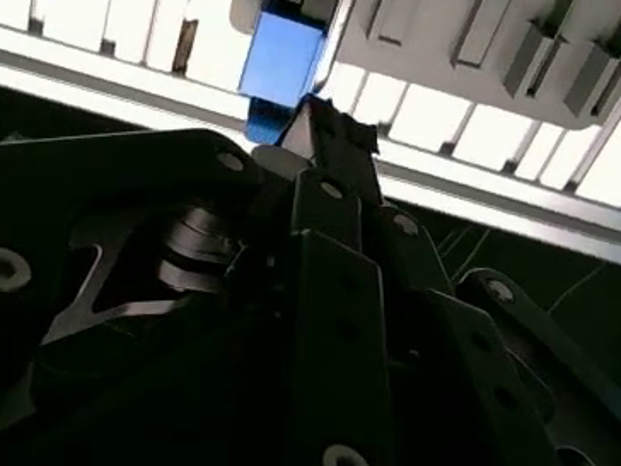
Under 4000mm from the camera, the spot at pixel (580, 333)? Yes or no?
Yes
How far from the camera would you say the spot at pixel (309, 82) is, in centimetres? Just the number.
20.0
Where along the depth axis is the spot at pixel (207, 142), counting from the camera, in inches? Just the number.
4.5
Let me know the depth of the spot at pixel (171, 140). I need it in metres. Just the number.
0.109
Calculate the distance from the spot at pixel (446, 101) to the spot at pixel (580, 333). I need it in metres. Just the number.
1.402
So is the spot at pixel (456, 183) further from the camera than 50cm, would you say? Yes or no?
No
